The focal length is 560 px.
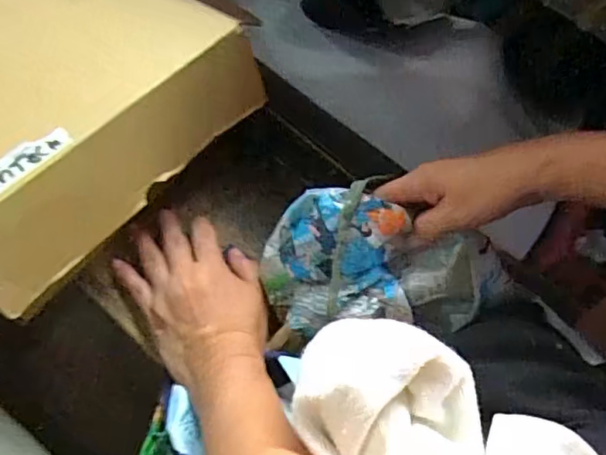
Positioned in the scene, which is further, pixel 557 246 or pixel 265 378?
pixel 557 246

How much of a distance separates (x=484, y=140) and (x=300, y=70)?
15.98 inches

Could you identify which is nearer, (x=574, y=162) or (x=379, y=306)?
(x=574, y=162)

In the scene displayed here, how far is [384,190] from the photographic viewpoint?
0.421 metres

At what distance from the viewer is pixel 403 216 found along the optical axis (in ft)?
1.343

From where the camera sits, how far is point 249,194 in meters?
0.516

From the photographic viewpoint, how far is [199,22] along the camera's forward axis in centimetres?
45.7

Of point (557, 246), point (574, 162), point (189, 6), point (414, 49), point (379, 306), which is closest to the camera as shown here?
point (574, 162)

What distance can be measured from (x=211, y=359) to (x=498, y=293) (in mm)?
225

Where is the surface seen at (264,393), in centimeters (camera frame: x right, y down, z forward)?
(-2.6, 11.2, 37.8)

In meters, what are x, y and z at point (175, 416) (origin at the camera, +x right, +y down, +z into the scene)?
(-0.093, 0.137, 0.407)

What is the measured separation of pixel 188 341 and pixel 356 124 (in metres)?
0.750

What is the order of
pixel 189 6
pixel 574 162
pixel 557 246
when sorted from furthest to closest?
pixel 557 246 > pixel 189 6 > pixel 574 162

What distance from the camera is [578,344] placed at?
17.63 inches

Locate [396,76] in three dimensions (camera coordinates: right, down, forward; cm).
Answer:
(16.9, -27.3, 102.0)

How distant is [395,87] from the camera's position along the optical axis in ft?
3.385

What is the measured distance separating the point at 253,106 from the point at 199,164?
0.238 ft

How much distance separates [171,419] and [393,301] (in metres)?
0.183

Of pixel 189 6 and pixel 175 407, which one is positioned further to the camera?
pixel 189 6

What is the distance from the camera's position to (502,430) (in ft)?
0.970

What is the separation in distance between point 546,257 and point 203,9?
58.4cm

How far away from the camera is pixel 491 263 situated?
1.408 feet

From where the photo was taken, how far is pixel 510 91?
104.1 centimetres
